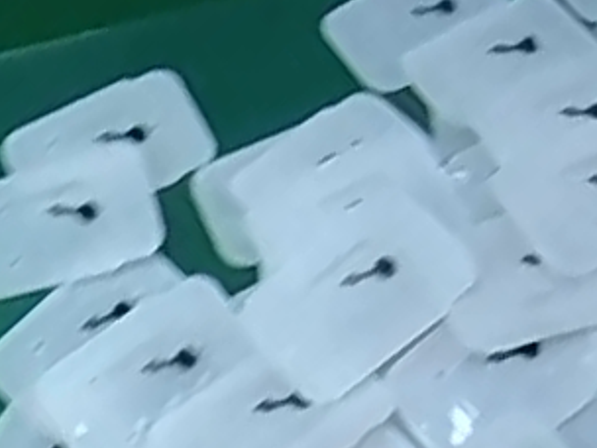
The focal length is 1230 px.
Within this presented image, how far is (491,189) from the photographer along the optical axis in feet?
1.354

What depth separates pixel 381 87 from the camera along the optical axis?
0.454 m

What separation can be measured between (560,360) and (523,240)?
39mm

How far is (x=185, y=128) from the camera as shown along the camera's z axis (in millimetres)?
445

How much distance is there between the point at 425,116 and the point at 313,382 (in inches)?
4.46

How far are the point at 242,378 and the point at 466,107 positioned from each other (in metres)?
0.129

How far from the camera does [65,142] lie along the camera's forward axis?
1.441 ft

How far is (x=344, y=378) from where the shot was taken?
38.6 cm

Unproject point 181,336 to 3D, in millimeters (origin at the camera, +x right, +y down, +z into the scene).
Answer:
(-38, 37, 401)

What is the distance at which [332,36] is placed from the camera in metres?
0.467

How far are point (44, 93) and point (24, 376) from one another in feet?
0.369

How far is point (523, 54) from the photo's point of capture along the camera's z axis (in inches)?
18.00

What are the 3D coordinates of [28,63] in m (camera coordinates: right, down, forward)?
(-0.101, -0.060, 0.451)

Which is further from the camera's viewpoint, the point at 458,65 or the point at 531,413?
the point at 458,65

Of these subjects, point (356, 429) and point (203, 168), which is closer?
point (356, 429)

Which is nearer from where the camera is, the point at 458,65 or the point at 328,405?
the point at 328,405

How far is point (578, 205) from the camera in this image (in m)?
0.411

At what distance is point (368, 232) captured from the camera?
402mm

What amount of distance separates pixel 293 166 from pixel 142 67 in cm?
7.3

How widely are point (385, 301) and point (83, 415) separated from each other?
102 mm

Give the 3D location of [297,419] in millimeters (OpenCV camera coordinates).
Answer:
(-1, 60, 383)
